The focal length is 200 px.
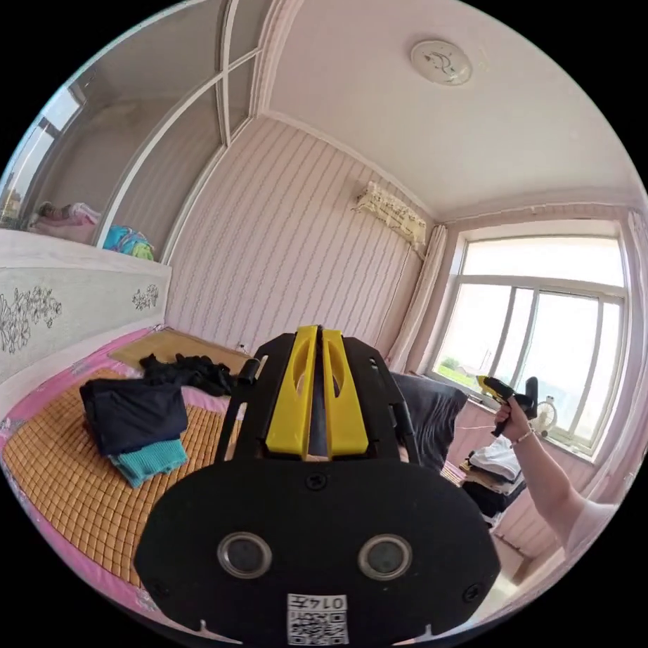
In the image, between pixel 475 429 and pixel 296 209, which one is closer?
pixel 475 429

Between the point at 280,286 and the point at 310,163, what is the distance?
1.377 meters

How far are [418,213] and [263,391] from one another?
2972mm

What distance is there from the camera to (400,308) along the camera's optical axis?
7.837 ft

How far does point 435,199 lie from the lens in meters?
2.069

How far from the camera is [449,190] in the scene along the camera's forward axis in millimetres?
1775

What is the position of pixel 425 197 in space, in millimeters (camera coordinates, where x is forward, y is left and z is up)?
(2110, -1352, 1688)

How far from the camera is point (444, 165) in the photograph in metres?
1.440

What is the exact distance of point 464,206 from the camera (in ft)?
6.217

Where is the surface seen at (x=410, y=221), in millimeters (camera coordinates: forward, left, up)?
(2060, -1035, 1237)

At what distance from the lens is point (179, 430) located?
1.487ft

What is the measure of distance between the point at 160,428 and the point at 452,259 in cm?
287.4

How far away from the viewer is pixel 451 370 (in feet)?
6.271

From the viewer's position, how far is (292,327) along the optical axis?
6.479 feet

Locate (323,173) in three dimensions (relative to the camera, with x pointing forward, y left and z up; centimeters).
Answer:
(175.2, 0.2, 160.6)

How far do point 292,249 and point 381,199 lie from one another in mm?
1143

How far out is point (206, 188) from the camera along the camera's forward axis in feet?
4.663

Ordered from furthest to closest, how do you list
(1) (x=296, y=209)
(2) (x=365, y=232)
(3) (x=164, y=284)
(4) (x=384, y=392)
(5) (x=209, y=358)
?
(2) (x=365, y=232), (1) (x=296, y=209), (3) (x=164, y=284), (5) (x=209, y=358), (4) (x=384, y=392)

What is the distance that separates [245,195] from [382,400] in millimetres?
2094

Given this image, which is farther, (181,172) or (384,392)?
(181,172)

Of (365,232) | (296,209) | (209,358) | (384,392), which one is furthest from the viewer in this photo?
(365,232)

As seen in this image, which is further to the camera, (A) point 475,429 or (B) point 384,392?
(A) point 475,429

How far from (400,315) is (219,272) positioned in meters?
2.114
